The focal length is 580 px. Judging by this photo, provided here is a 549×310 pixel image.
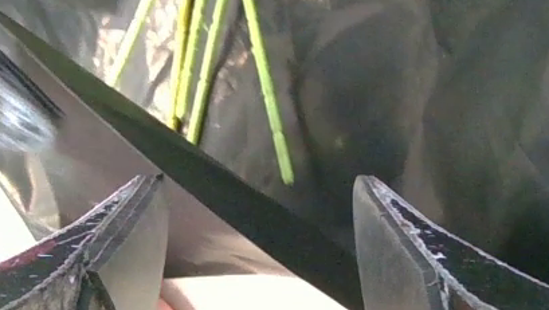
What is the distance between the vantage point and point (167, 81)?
0.32 metres

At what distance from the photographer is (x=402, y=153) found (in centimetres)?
24.2

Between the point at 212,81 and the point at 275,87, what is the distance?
4.0cm

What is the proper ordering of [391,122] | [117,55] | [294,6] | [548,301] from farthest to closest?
[117,55] → [294,6] → [391,122] → [548,301]

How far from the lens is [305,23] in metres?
0.27

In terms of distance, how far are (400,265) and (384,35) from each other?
6.55 inches

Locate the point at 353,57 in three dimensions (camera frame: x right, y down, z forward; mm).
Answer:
(35, -44, 255)

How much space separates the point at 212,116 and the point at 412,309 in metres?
0.23

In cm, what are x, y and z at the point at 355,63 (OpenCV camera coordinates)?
(3.6, -4.1, 25.5)

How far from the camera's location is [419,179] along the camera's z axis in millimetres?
238

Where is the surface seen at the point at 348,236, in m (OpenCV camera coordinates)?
(0.032, 0.035, 0.255)

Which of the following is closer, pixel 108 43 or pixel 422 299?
pixel 422 299

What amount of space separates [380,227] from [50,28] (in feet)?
1.08

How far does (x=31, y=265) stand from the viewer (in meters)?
0.09

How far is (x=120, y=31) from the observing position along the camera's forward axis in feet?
1.13

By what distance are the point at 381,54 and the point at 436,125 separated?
39mm

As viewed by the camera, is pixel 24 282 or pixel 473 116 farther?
pixel 473 116

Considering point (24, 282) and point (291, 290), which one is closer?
point (24, 282)

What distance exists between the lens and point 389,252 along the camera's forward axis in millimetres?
105

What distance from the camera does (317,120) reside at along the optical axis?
10.49 inches

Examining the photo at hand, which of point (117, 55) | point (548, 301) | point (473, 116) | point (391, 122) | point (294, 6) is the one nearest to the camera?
point (548, 301)

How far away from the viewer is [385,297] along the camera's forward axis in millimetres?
109

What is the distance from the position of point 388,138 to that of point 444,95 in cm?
3.0
